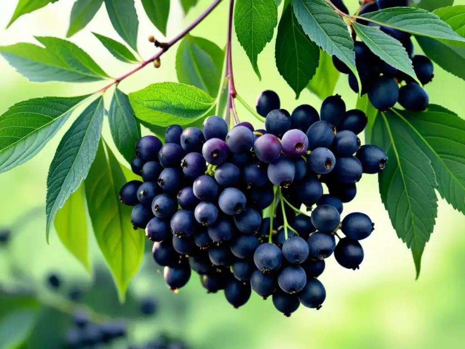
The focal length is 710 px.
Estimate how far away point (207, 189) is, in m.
0.19
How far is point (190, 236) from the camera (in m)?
0.20
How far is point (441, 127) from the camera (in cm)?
21.4
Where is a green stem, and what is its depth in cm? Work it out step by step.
Position in the image: (249, 108)
Edge pixels: (235, 95), (264, 122)
Apparent span = sqrt((264 - 235)^2 + (122 - 95)^2) = 40 px
Physical span: about 1.2 cm
Distance from the camera = focal length * physical span / apparent span = 710 * 1.2 / 40 = 21.3 cm
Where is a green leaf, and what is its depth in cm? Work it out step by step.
Position in the image: (407, 183)
Edge pixels: (388, 111), (418, 275)
Apparent span = sqrt((418 - 388)^2 + (275 - 111)^2) = 167 px
Physical span: about 5.0 cm
Distance from the camera = focal length * physical span / apparent span = 710 * 5.0 / 167 = 21.3 cm
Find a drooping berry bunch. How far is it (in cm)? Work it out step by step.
Position in the image: (255, 200)
Edge pixels: (133, 223), (384, 167)
Apparent span = sqrt((384 - 133)^2 + (223 - 167)^2) = 257 px
Physical span: about 7.0 cm
Distance from the camera = focal length * physical span / apparent span = 710 * 7.0 / 257 = 19.3 cm
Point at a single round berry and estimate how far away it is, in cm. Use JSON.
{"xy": [372, 158], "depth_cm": 19.8}
